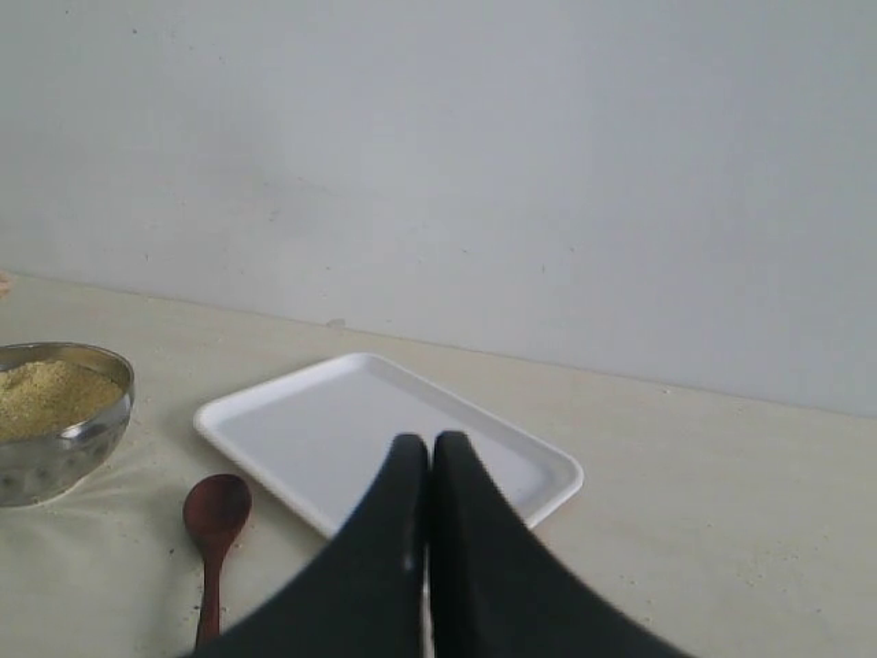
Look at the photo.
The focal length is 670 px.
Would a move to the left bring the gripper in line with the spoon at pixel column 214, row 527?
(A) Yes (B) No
A
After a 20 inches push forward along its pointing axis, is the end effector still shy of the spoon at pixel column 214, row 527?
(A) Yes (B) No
B
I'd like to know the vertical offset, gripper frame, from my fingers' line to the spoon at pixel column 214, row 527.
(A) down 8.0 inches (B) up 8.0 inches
A
